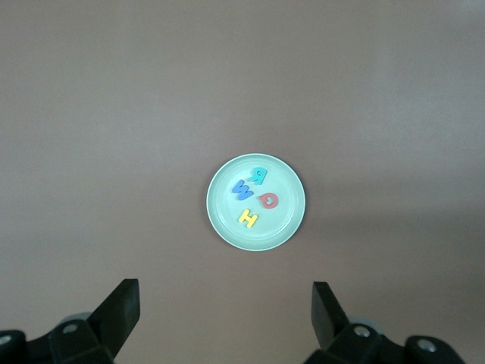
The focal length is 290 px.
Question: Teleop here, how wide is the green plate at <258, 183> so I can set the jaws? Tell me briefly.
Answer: Looks like 200 millimetres.

